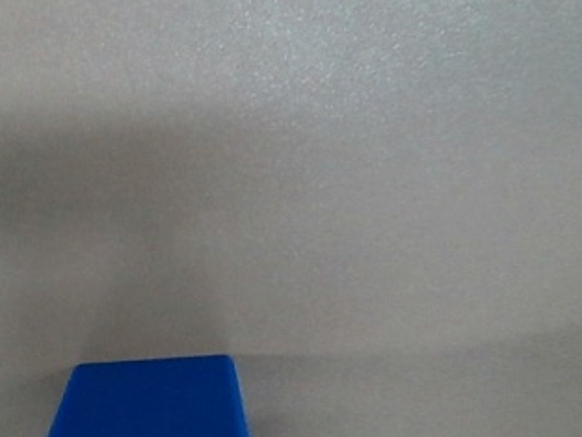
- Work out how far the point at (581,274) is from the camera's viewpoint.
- 0.209 metres.
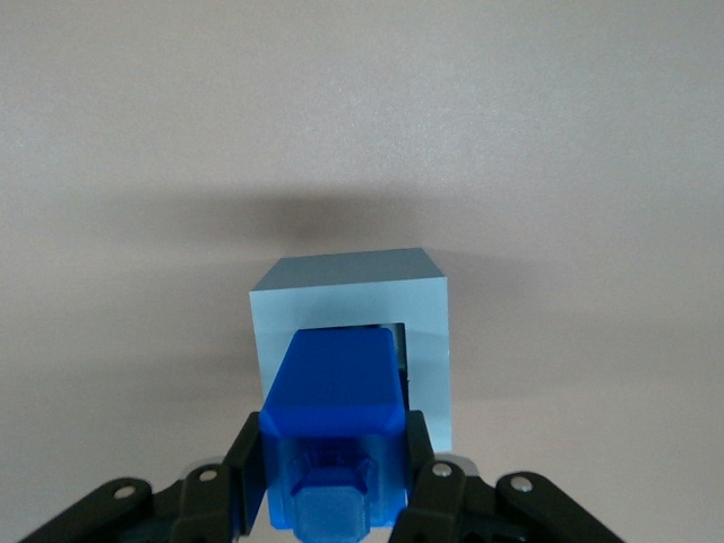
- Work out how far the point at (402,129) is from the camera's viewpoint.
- 0.261 metres.
